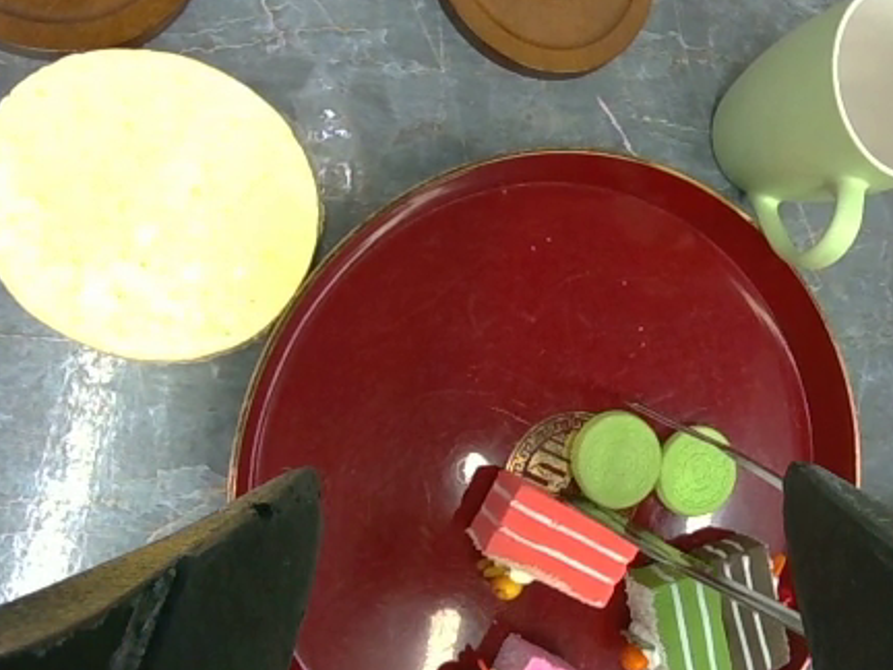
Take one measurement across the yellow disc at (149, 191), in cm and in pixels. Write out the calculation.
Physical size ≈ 10.3 cm
Edge pixels: (76, 338), (211, 68)
Apparent size = sqrt((211 - 76)^2 + (338 - 68)^2) = 302 px
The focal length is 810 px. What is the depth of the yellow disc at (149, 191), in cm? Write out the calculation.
Distance = focal length * physical size / apparent size = 810 * 10.3 / 302 = 27.6 cm
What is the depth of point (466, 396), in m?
0.36
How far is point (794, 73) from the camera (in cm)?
33.5
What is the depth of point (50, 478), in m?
0.30
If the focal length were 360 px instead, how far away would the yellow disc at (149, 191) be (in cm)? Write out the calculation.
Distance = focal length * physical size / apparent size = 360 * 10.3 / 302 = 12.3 cm
